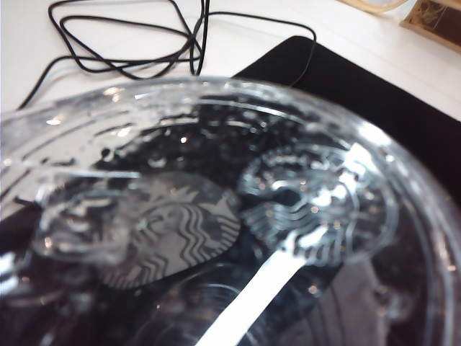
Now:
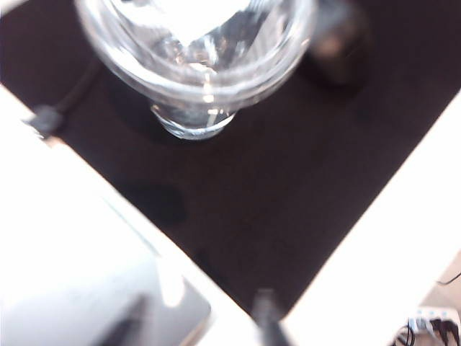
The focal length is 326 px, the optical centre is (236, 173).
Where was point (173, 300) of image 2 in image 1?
out of view
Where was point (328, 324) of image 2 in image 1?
out of view
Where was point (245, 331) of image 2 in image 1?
out of view
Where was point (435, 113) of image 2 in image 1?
out of view
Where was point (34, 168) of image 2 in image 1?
out of view
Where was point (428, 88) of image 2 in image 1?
out of view
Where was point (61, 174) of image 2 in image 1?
out of view
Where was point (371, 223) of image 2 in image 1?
out of view
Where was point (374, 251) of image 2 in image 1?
out of view
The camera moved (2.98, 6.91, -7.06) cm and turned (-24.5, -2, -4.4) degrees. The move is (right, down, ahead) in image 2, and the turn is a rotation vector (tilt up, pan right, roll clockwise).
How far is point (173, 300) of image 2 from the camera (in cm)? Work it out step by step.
Same point in image 1: out of view, so can't triangulate
Depth by eye ≈ 20.2 cm
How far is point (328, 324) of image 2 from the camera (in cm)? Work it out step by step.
Same point in image 1: out of view, so can't triangulate
Depth by eye ≈ 23.2 cm
